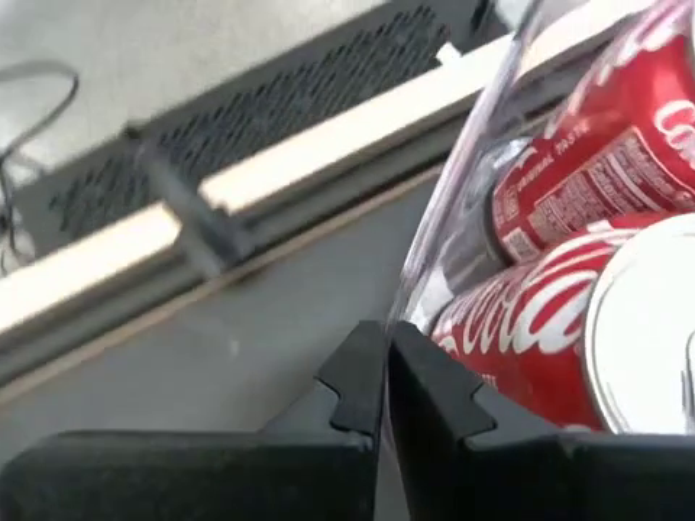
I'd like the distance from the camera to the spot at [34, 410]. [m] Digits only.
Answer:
0.19
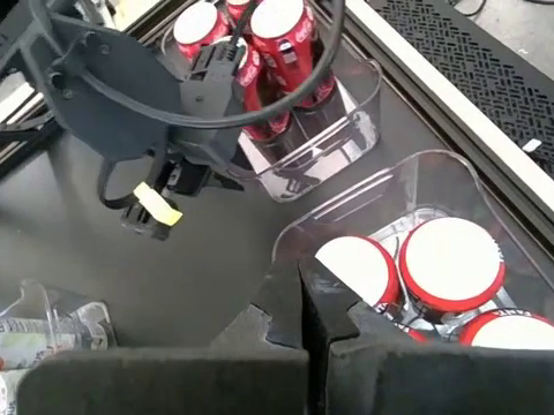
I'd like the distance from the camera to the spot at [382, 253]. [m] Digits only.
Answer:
0.26
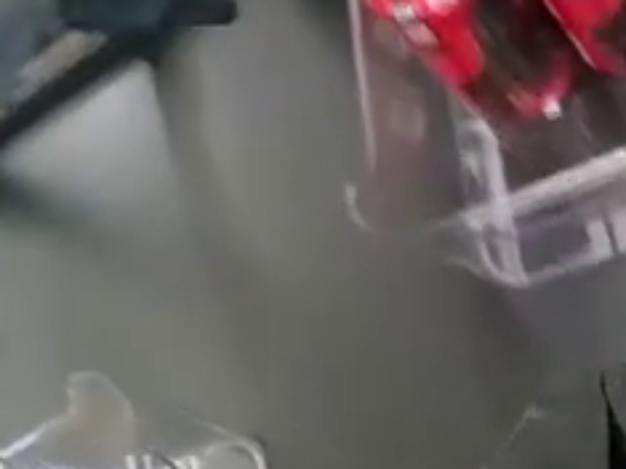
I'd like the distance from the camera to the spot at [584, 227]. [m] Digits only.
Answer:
0.42
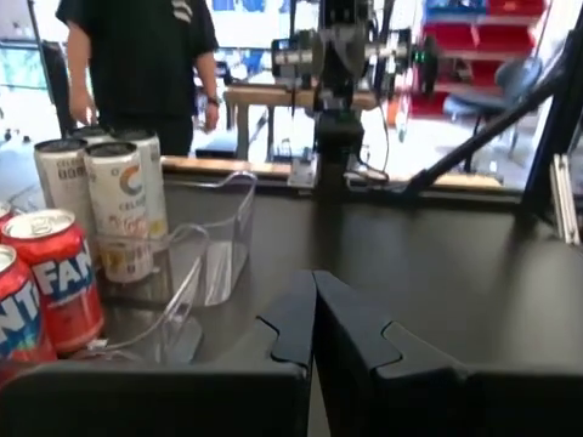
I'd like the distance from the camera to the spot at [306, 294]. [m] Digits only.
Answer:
0.09
